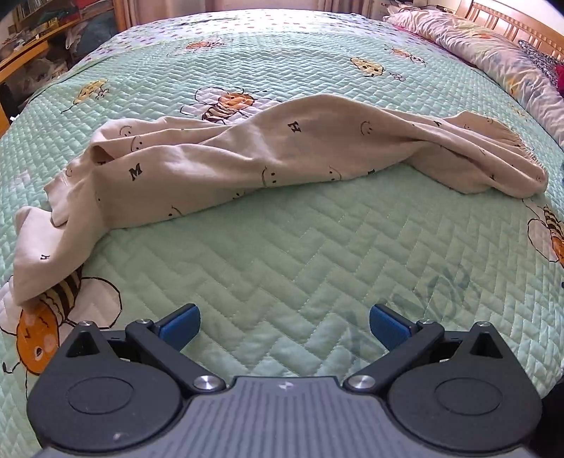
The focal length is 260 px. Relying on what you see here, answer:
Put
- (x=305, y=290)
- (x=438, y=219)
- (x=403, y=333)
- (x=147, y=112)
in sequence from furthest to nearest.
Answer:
(x=147, y=112) → (x=438, y=219) → (x=305, y=290) → (x=403, y=333)

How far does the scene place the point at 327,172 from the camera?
8.70 inches

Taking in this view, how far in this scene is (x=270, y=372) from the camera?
142mm

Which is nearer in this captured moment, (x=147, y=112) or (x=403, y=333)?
(x=403, y=333)

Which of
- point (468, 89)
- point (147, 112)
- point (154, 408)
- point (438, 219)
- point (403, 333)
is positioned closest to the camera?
point (154, 408)

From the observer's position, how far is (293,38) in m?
0.542

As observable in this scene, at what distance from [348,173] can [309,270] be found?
104 millimetres

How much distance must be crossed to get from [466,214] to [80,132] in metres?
0.509

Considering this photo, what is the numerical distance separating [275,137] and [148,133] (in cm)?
11.3

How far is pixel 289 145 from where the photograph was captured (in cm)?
21.7

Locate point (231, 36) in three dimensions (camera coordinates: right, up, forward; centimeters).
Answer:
(-14.9, 56.8, 55.0)

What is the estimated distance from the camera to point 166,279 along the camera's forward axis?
0.553ft

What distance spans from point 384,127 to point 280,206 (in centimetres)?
12.2

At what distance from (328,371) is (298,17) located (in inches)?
49.23

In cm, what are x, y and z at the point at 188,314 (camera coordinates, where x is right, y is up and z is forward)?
(-5.1, -3.8, 12.9)

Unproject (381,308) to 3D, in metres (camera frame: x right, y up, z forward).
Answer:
(0.052, -0.036, 0.134)

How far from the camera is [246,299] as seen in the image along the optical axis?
0.545 ft

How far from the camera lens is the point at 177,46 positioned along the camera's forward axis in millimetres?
510

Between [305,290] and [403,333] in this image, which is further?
[305,290]

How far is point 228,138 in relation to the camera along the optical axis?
0.684ft

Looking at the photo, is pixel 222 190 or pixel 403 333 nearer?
pixel 403 333

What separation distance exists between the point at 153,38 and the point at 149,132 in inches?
32.18

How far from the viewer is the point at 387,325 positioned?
122mm
